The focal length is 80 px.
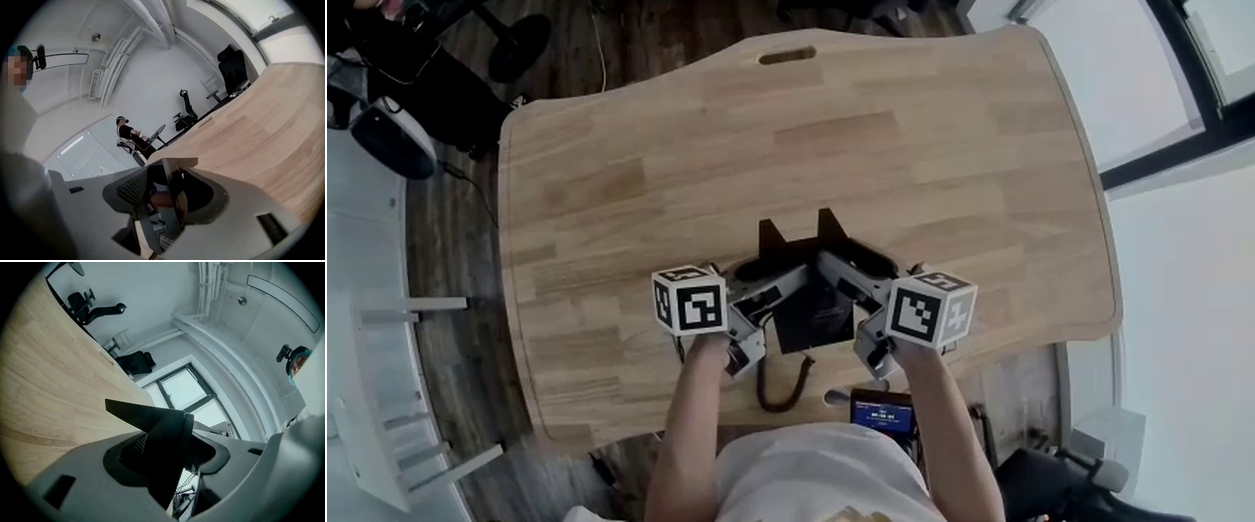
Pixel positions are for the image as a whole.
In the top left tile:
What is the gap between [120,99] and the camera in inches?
92.05

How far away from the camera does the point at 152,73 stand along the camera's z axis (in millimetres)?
1759

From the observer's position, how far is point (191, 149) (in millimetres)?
383

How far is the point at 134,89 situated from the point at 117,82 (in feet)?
2.542

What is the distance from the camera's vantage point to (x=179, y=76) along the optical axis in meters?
1.657

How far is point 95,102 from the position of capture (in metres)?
2.121

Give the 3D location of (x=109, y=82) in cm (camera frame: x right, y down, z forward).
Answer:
(-158.5, -140.6, 174.6)

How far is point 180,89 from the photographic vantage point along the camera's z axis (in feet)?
5.870

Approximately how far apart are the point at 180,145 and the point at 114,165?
2061mm

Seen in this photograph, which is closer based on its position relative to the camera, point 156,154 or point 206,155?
point 206,155

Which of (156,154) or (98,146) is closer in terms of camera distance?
(156,154)

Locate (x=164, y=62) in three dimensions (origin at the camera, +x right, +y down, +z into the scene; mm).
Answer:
(9, -1713, 1564)

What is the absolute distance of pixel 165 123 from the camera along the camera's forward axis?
230.3 centimetres

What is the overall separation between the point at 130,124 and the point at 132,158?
1202 millimetres

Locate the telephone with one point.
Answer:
(171, 195)

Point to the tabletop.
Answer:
[264,122]

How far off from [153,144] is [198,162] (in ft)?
8.209

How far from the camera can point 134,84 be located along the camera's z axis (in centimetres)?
202.0

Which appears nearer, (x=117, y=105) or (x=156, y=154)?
(x=156, y=154)
